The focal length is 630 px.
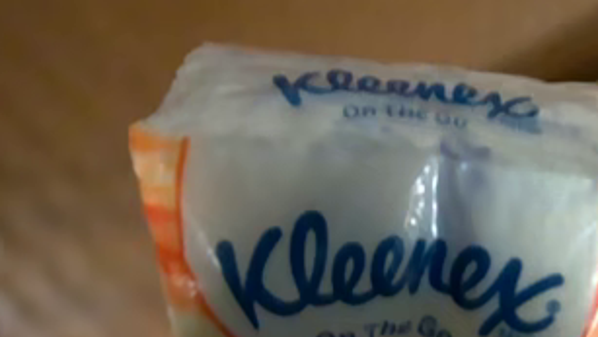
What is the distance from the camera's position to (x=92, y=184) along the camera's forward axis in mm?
361

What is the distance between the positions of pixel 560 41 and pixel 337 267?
1.031 ft

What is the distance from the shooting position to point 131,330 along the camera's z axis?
1.256ft

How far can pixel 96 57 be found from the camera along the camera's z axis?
13.51 inches

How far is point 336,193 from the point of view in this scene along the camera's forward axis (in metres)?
0.06

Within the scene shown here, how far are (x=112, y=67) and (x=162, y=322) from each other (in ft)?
0.48

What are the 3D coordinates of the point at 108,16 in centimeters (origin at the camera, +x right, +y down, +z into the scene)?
(-9.8, -7.9, 33.7)

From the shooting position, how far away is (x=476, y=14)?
32.8cm

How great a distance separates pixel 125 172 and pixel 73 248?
0.05 meters

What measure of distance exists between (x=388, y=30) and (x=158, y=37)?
0.397 feet

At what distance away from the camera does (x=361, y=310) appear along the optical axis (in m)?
0.06

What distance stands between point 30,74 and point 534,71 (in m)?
0.27

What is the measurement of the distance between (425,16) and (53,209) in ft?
0.75

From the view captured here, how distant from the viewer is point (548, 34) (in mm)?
329

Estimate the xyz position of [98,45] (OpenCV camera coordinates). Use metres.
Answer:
(-0.104, -0.065, 0.341)

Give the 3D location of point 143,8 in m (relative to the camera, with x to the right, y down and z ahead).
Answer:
(-0.080, -0.083, 0.336)

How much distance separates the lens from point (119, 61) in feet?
1.12

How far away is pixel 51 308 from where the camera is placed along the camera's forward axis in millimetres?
381
